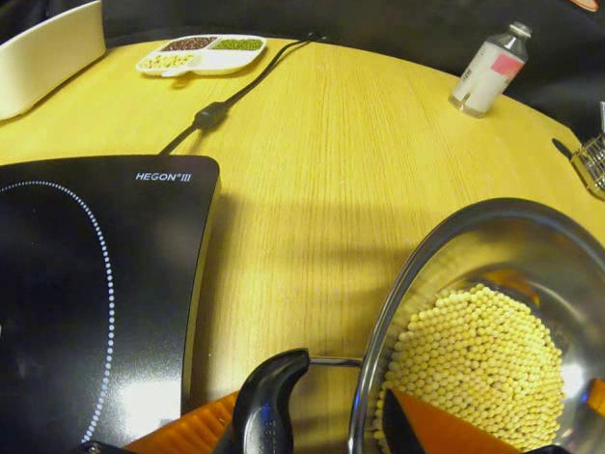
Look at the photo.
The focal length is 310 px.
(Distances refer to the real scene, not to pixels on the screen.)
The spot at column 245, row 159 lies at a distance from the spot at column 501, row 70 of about thirty-three centimetres.
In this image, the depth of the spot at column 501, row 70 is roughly twenty-eight centimetres.
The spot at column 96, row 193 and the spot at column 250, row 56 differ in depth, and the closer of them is the spot at column 96, row 193.
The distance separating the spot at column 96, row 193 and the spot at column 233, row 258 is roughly nine centimetres.
